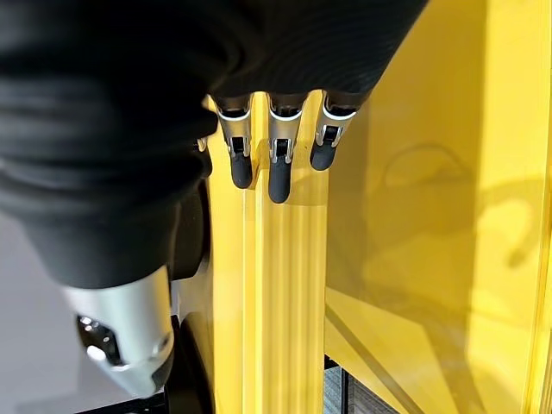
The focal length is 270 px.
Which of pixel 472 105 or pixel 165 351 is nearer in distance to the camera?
pixel 165 351

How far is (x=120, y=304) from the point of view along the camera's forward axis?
0.233 ft

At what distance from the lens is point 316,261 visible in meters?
0.145

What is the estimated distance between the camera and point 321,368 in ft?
0.523

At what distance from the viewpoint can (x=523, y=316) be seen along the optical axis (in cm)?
26.8

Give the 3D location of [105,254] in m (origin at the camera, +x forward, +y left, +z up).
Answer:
(0.062, 0.036, -0.008)

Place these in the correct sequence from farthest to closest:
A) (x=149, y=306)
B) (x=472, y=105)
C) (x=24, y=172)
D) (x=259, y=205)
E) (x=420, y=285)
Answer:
(x=420, y=285)
(x=472, y=105)
(x=259, y=205)
(x=149, y=306)
(x=24, y=172)

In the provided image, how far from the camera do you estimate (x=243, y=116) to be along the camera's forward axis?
0.365 ft

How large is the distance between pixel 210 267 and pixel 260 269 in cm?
9.4

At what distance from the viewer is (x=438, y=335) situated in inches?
14.30

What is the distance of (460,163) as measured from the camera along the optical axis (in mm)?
312

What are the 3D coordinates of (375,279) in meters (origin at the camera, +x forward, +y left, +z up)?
(0.463, -0.191, -0.101)

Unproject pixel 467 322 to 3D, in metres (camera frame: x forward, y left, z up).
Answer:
(0.324, -0.242, -0.121)

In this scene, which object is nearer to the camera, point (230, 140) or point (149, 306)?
point (149, 306)

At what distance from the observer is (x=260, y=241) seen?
13.8cm

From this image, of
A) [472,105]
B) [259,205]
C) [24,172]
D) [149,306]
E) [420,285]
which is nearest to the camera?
[24,172]

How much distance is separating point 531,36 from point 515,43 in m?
0.014

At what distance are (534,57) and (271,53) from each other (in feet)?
1.040

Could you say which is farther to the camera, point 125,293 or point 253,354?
point 253,354

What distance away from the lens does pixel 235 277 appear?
171 millimetres

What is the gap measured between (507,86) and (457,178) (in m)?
0.098

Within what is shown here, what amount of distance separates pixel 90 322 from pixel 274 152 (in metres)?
0.090

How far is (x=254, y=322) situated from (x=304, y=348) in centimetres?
3.3
